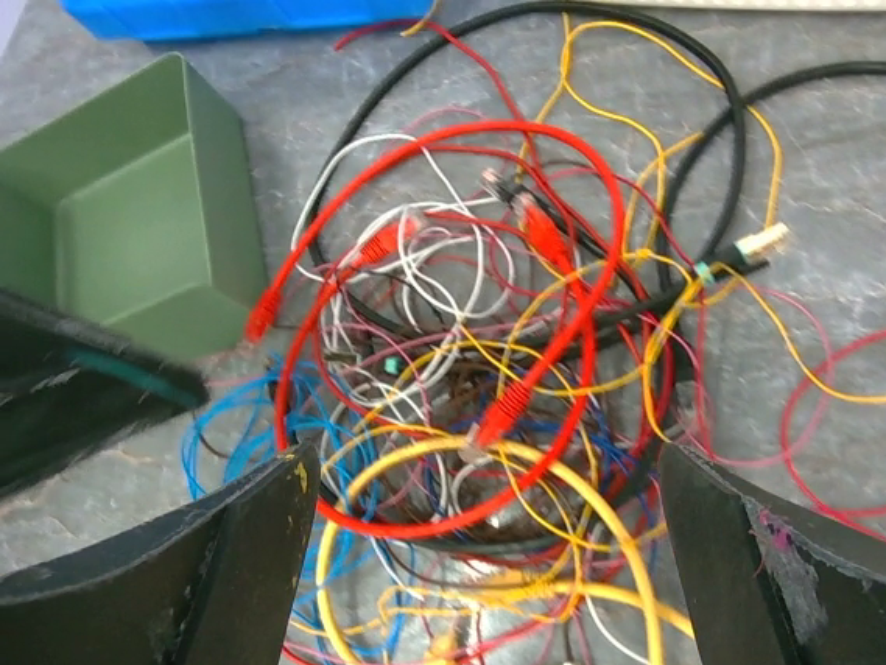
For the fingers to line up with the green tray at <130, 214>, the hand should shift 10.9 in left.
The fingertips would draw level with the green tray at <130, 214> after a forward move of 12.4 in.
